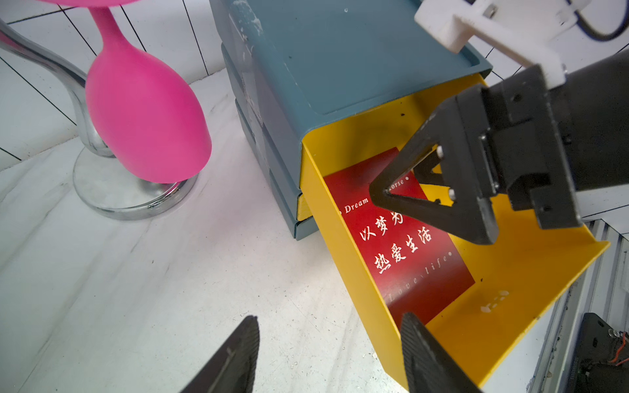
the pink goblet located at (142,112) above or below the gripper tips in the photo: Above.
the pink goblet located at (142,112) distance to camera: 15.3 centimeters.
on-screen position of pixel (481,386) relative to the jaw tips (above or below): Below.
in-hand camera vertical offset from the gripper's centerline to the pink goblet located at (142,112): 6.8 centimeters up.
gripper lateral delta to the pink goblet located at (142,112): 12.6 centimeters to the left.
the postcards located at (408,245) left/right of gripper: Right.
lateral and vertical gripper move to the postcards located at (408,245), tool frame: 7.3 centimeters to the right, 3.3 centimeters down.
